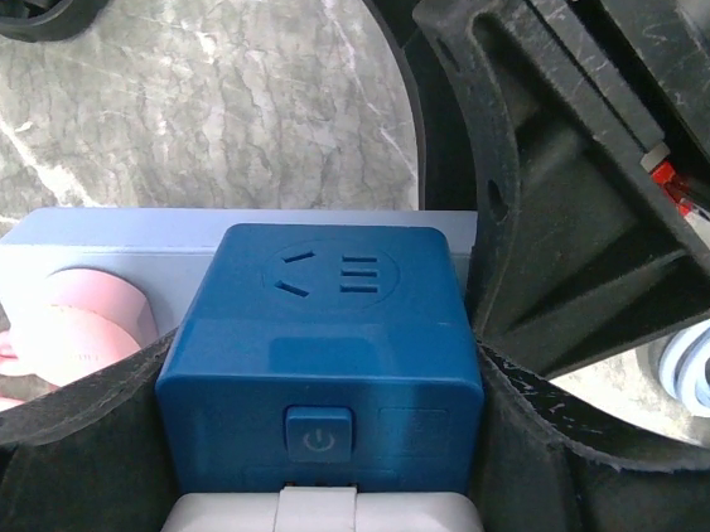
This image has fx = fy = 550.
To nest the white power strip located at (149, 245) onto the blue cube socket located at (320, 383), which horizontal direction must the white power strip located at (149, 245) move as the camera sees it: right or left?
Answer: right
If every pixel's x is replaced by image width minus x, does the blue cube socket located at (320, 383) then sit to the right or left of the white power strip located at (149, 245)?
Answer: left
At a constant speed, which of the white power strip located at (149, 245) or the blue cube socket located at (320, 383) would the camera reach sooner if heading straight for it?
Answer: the blue cube socket
Calling sorted(objects, key=lambda o: o.y) on pixel coordinates with y pointing down, which is last, the blue cube socket located at (320, 383) or the white power strip located at (149, 245)?
Answer: the blue cube socket
With view-space z negative in front of the camera, would the blue cube socket located at (320, 383) or the white power strip located at (149, 245) have a z of greater magnitude? Answer the white power strip located at (149, 245) or the blue cube socket located at (320, 383).
Answer: the white power strip
